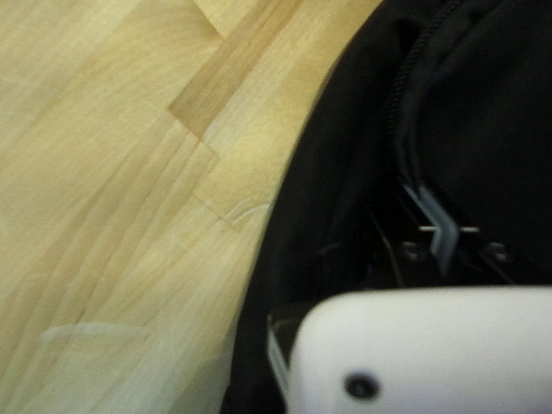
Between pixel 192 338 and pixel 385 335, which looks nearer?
pixel 385 335

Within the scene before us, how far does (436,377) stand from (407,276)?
0.044 m

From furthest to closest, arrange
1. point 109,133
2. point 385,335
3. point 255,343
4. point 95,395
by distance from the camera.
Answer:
point 255,343 → point 95,395 → point 109,133 → point 385,335

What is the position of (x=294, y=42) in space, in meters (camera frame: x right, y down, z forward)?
(0.007, -0.066, 0.160)

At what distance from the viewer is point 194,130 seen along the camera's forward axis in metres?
0.145

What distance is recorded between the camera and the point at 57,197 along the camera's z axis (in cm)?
12.4

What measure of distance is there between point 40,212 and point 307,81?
0.113 meters

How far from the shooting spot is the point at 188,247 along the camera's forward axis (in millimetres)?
156

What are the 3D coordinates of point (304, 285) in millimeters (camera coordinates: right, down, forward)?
(12, 34, 175)

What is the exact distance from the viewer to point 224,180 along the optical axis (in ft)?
0.518

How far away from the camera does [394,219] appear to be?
0.152 meters

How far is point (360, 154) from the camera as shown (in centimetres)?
17.0

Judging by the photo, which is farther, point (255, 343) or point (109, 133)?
point (255, 343)

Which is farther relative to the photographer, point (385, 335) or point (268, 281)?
point (268, 281)

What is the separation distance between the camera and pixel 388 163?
0.551 feet

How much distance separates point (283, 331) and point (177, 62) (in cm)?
9.4

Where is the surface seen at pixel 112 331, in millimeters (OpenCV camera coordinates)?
(-61, 46, 147)

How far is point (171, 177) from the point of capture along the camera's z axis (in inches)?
5.69

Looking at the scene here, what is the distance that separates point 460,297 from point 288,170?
0.303 ft

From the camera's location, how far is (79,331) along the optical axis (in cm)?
13.9

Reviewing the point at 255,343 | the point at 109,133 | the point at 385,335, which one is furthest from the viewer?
the point at 255,343
